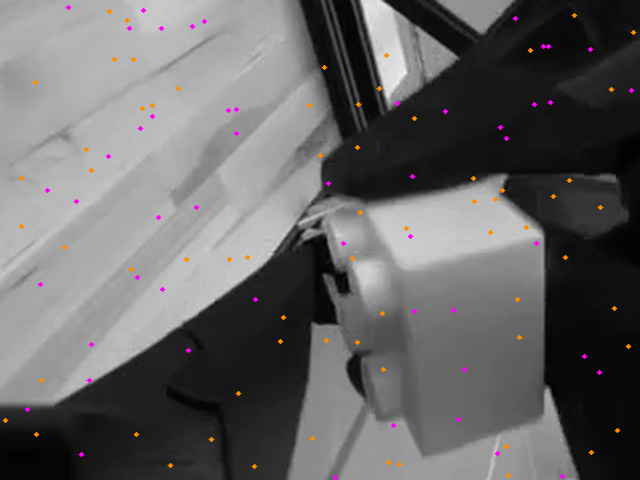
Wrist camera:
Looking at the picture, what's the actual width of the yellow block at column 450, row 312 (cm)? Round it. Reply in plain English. I'd estimate 3 cm.
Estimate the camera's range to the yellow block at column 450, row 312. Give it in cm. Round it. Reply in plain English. It's about 8 cm away.
